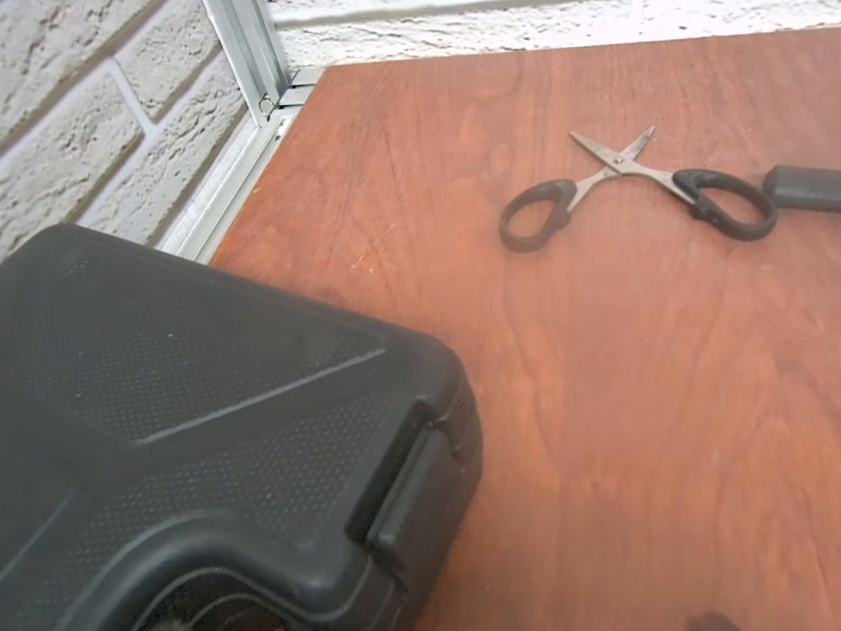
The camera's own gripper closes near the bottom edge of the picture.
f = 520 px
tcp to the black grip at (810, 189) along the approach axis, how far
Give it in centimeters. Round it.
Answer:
17 cm.
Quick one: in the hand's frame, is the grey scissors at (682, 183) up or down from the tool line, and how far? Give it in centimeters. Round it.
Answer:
Up 4 cm.
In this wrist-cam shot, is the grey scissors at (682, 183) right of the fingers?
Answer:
Yes.
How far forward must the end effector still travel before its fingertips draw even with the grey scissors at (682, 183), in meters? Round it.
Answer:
0.19 m.
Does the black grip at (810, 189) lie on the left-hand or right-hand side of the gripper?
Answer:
Right.
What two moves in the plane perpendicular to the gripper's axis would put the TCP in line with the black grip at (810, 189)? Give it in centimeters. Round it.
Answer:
Right 16 cm, up 4 cm.
